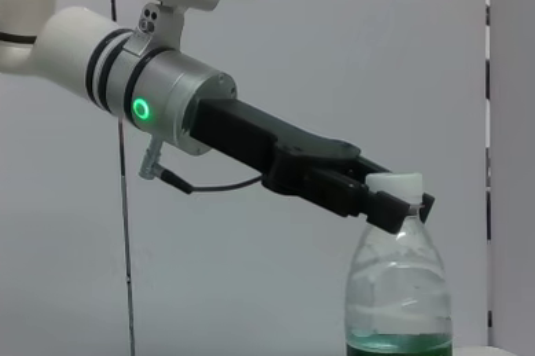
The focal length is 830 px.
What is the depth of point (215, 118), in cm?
52.0
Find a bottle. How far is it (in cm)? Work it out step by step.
Location: (398, 305)
Opposite edges: (347, 334), (451, 332)
Size in pixels = √((451 − 347)² + (334 − 332)²) = 104 px
Real size ≈ 6.0 cm
Distance = focal length × real size / size in pixels = 830 × 6.0 / 104 = 47.9 cm
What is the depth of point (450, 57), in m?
0.906
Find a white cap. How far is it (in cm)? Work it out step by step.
Location: (406, 187)
Opposite edges: (370, 188), (422, 188)
Size in pixels = 422 − 370 = 52 px
Real size ≈ 3.0 cm
Distance = focal length × real size / size in pixels = 830 × 3.0 / 52 = 47.9 cm
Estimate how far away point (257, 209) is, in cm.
89.0
